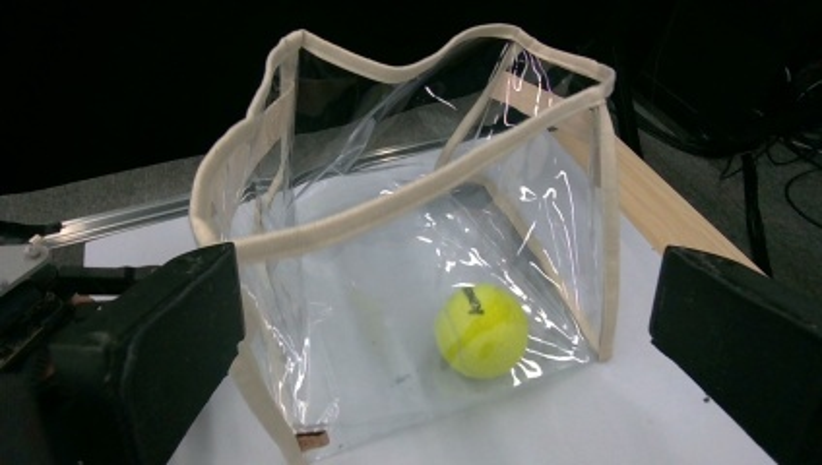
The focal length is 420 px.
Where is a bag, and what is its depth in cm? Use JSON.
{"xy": [472, 204], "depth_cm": 42.8}
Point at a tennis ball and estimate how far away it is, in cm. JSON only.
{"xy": [481, 326], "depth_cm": 28.7}
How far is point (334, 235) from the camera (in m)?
0.14
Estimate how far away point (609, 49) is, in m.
1.32
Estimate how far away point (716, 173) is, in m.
1.37
